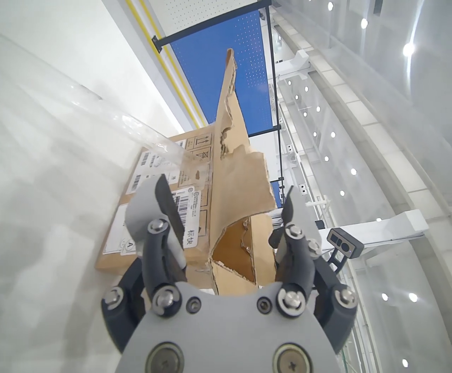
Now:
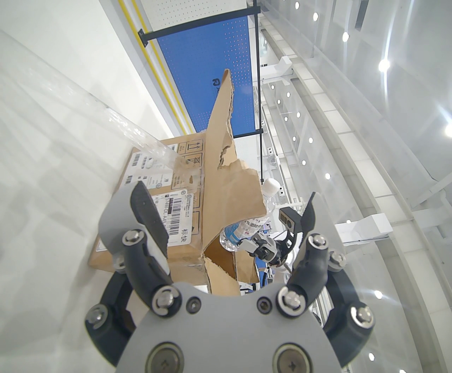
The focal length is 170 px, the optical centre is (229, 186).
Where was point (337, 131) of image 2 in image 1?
[362, 123]
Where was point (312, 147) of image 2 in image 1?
[335, 142]
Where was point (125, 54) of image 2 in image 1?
[130, 50]
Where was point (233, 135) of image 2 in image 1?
[249, 132]
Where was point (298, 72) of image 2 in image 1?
[316, 64]
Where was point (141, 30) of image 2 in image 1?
[154, 37]
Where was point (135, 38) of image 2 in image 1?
[149, 45]
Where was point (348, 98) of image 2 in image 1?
[371, 87]
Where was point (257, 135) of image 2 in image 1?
[275, 132]
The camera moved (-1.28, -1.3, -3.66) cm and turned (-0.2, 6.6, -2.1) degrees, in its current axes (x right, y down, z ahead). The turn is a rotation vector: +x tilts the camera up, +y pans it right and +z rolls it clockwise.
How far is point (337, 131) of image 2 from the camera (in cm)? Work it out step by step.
Same point in image 1: (362, 123)
Lens distortion: too large to triangulate
Estimated depth ≈ 545.9 cm
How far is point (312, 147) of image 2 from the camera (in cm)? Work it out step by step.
Same point in image 1: (335, 142)
Lens distortion: small
Without the rotation = (335, 142) rotated by (0.2, -6.6, 2.1) degrees = (311, 147)
Parallax in x = 311 − 312 = -1 px, too small to triangulate
Estimated depth ≈ 669.7 cm
